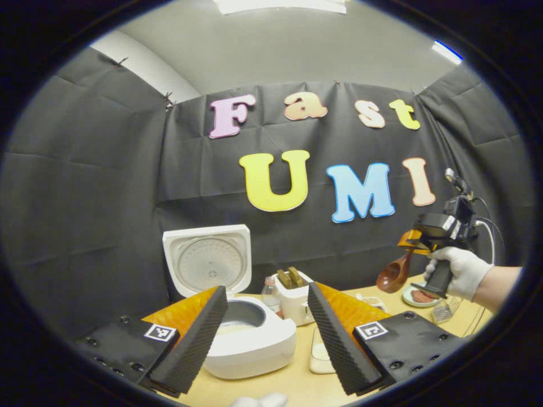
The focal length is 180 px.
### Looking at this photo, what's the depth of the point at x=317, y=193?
88cm

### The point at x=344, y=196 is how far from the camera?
86cm

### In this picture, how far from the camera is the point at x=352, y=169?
86cm

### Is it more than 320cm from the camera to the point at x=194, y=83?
nope

